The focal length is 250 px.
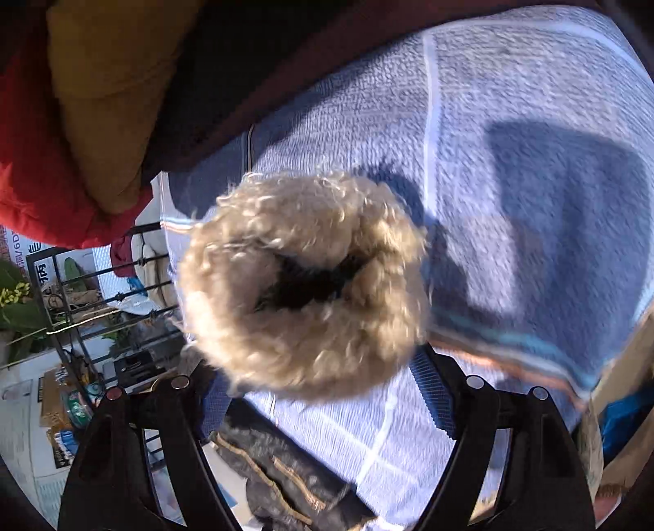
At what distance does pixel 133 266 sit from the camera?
1.269 meters

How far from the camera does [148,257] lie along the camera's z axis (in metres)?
1.195

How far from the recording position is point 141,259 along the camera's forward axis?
45.76 inches

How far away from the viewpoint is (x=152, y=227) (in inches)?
31.47
